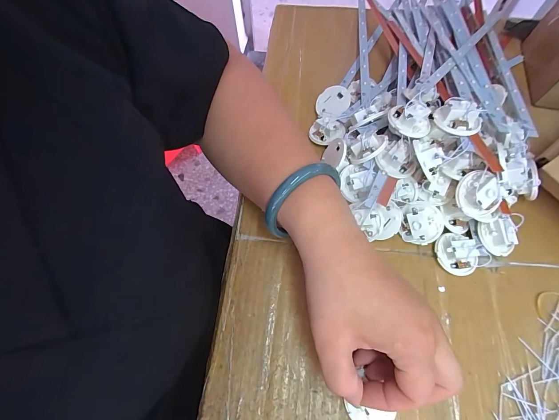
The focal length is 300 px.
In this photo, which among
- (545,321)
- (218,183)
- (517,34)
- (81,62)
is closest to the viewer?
(81,62)

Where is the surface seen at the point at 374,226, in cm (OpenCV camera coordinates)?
(8.4, 1.5, 26.0)

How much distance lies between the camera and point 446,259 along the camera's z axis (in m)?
0.262

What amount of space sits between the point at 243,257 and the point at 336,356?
12.2cm

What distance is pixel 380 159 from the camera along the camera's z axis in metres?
0.267

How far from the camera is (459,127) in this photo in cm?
24.7

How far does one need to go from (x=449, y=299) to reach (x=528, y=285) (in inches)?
2.81

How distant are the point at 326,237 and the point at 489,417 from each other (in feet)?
0.604

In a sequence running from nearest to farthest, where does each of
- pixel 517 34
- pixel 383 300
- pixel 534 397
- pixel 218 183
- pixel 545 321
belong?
pixel 383 300, pixel 534 397, pixel 545 321, pixel 517 34, pixel 218 183

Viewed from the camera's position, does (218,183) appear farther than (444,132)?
Yes

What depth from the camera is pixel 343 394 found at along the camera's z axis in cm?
19.0

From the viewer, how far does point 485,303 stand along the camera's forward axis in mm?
252

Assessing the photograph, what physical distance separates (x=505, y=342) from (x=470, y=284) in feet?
0.162

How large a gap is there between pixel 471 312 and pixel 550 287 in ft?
0.247

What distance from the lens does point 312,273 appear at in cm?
19.3

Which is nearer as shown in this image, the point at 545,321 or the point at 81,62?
the point at 81,62

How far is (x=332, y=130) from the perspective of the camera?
30.8 centimetres

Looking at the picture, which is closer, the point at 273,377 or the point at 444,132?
the point at 273,377

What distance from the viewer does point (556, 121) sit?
339mm

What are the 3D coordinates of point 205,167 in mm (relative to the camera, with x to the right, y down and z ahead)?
(-315, -182, 1268)

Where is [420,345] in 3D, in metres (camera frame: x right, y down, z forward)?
(0.080, 0.077, 0.167)

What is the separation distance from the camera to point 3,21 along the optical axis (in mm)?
121

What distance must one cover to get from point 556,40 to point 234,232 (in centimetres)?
40.6
